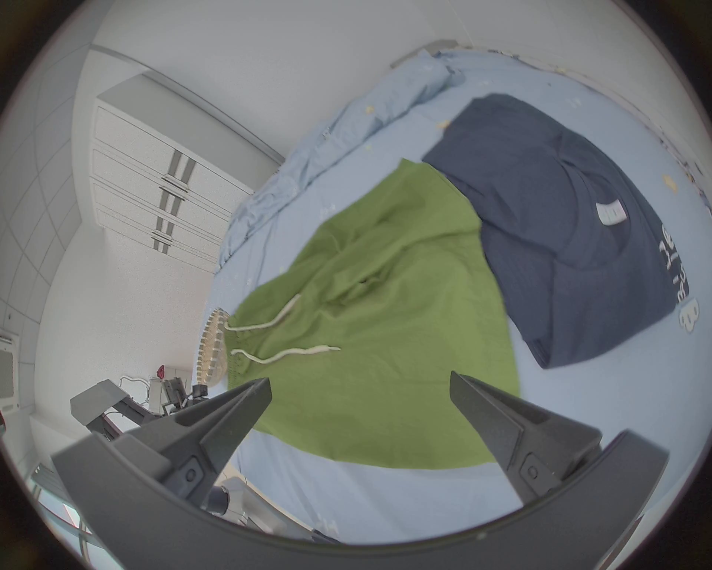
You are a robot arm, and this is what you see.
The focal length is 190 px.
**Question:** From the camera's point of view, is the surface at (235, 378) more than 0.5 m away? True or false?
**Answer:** false

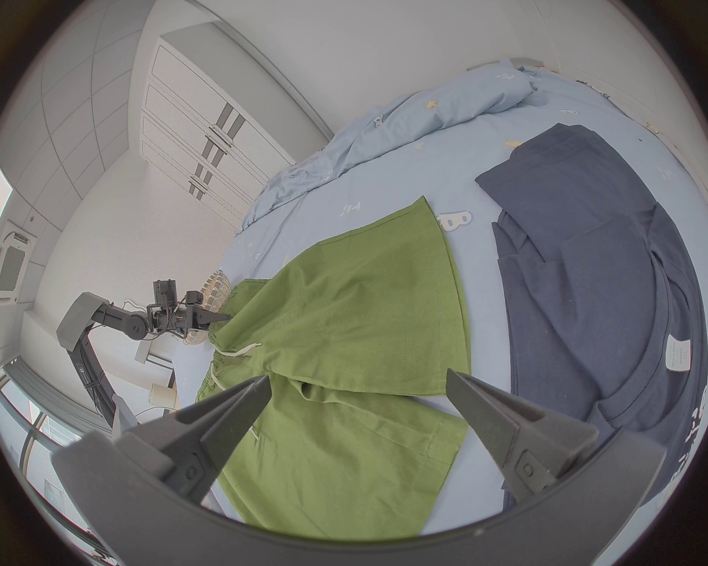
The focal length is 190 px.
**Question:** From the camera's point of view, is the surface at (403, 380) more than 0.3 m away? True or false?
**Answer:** false

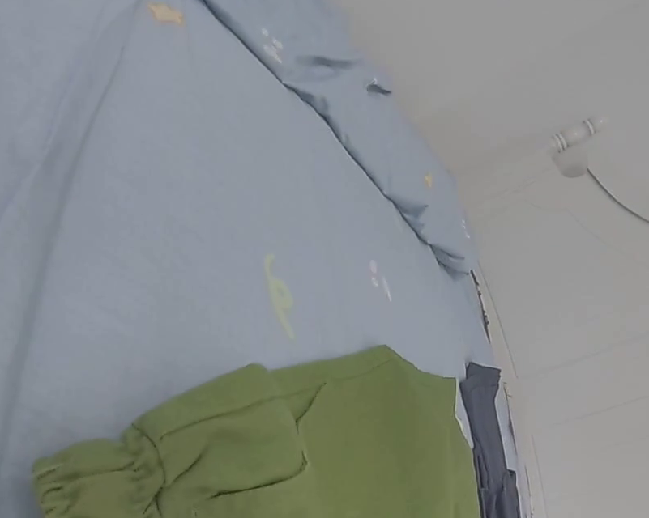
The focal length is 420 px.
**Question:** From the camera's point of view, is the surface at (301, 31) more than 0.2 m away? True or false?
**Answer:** true

